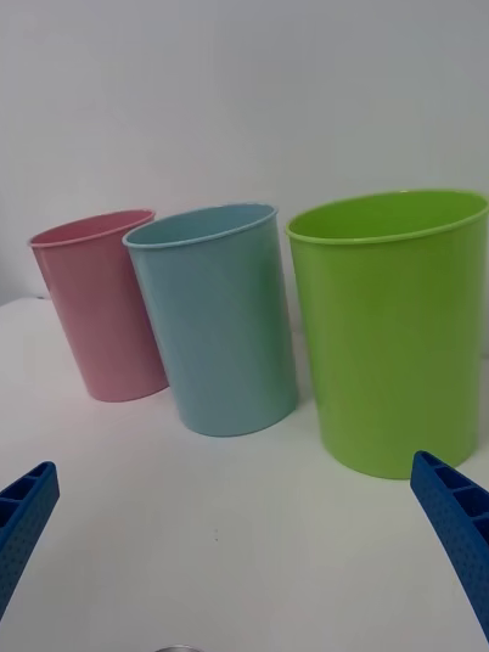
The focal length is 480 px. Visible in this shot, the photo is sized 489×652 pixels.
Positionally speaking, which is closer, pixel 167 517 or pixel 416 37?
pixel 167 517

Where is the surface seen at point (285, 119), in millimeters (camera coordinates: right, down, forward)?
(50, -256, 597)

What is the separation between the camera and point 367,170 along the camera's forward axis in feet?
1.86

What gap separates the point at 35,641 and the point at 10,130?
0.90 meters

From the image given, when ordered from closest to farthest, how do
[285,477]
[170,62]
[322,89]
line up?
[285,477]
[322,89]
[170,62]

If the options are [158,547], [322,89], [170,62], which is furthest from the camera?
[170,62]

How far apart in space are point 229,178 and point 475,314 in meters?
0.42

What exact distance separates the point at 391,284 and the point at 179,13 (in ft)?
1.62

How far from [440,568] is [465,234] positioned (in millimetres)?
237

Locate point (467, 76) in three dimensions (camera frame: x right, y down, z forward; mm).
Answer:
(218, -244, 472)

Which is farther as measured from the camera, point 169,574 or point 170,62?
point 170,62

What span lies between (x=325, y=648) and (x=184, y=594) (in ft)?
0.36

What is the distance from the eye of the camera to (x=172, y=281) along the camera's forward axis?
455 millimetres

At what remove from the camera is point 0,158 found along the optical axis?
977 mm

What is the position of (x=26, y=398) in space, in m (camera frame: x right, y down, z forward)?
(-0.318, 0.105, 0.686)

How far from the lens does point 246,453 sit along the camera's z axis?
492 mm

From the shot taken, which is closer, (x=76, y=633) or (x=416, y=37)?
(x=76, y=633)

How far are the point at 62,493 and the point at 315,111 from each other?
0.51m

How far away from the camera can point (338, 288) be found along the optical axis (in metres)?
0.36

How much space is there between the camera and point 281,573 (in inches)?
13.95

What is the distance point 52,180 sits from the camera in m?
0.91

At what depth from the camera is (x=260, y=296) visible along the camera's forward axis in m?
0.47

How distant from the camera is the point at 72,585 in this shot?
1.225ft
